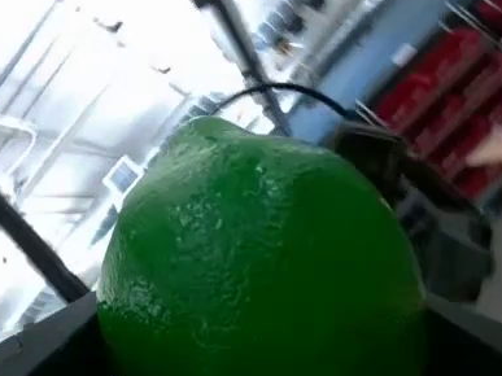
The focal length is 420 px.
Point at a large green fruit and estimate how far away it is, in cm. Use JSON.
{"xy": [260, 294], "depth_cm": 6.9}
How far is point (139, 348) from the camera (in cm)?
7.5
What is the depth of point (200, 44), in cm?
368.3
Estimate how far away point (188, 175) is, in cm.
7.6
